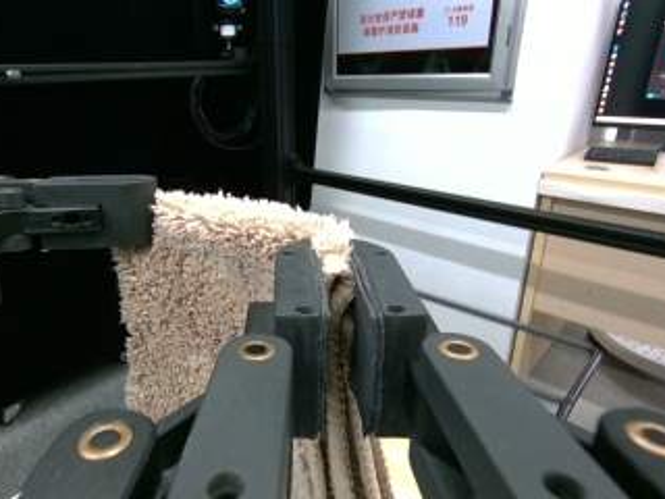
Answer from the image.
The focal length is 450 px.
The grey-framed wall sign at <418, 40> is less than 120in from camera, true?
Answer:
Yes.
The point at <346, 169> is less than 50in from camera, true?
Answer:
No.
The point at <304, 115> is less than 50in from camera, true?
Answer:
No.
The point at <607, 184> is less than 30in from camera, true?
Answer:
No.
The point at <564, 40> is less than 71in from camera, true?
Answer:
Yes.
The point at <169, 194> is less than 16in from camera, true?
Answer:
Yes.
